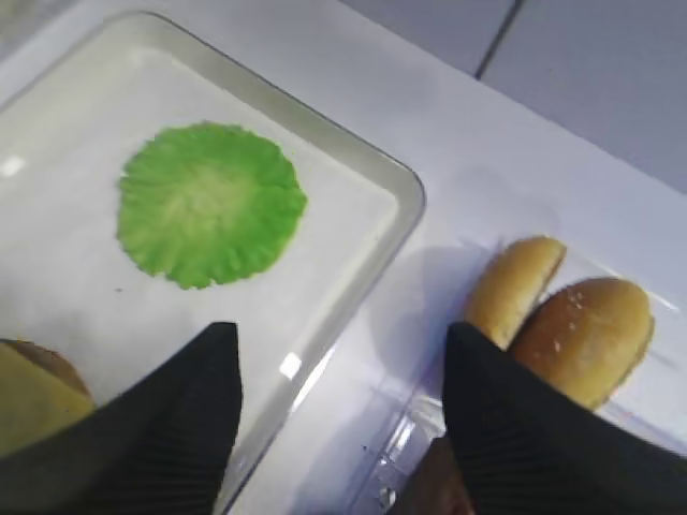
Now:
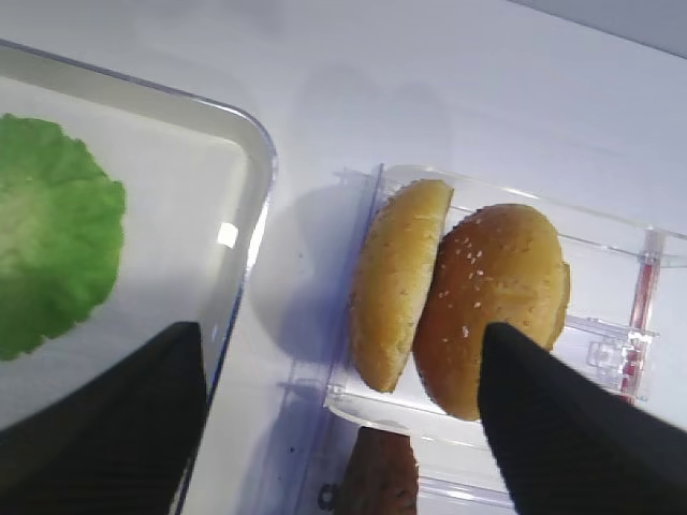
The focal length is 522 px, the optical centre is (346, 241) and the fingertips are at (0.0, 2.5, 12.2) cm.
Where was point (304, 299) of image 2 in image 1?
[409, 326]
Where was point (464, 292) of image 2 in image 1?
[562, 319]
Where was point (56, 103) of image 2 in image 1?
[285, 134]
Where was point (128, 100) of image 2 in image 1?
[333, 144]
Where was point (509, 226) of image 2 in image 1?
[608, 285]
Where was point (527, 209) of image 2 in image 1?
[625, 281]
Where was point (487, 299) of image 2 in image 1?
[582, 324]
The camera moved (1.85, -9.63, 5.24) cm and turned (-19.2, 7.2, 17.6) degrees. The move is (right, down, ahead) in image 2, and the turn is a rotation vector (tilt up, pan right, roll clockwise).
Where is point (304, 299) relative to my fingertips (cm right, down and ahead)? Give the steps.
Match in image 1: (409, 326)
Lens distortion: small
With the camera's turn undone = (409, 326) rotated by (19.2, -7.2, -17.6) degrees = (339, 139)
Disparity in y = 139 - 299 = -160 px
Pixels from centre = 139 - 241 = -102 px
Depth = (focal length × move down - pixels from centre × move ahead) / disparity = (522 × (-9.63) - (-102) × 5.24) / (-160) = (-5026.86 - (-534.48)) / (-160) = -4492.38 / (-160) = 28.1 cm
Right of the camera = (x - centre x) × depth / focal length = (304 - 346) × 28.1 / 522 = -2.3 cm
Down from the camera = (y - centre y) × depth / focal length = (299 - 241) × 28.1 / 522 = 3.1 cm
From the fingertips = (right, down, depth) - fingertips = (-2.3, 3.1, 28.1) - (0.0, 2.5, 12.2) = (-2.3, 0.6, 15.9) cm
Between the fingers? no
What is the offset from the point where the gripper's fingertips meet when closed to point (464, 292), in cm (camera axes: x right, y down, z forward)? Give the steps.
Match in image 1: (562, 319)
Lens distortion: small
With the camera's turn undone = (562, 319) rotated by (19.2, -7.2, -17.6) degrees = (480, 87)
Disparity in y = 87 - 292 = -205 px
Pixels from centre = 87 - 241 = -154 px
Depth = (focal length × move down - pixels from centre × move ahead) / disparity = (522 × (-9.63) - (-154) × 5.24) / (-205) = (-5026.86 - (-806.96)) / (-205) = -4219.9 / (-205) = 20.6 cm
Right of the camera = (x - centre x) × depth / focal length = (464 - 346) × 20.6 / 522 = 4.7 cm
Down from the camera = (y - centre y) × depth / focal length = (292 - 241) × 20.6 / 522 = 2.0 cm
From the fingertips = (right, down, depth) - fingertips = (4.7, 2.0, 20.6) - (0.0, 2.5, 12.2) = (4.7, -0.5, 8.4) cm
Between the fingers? no
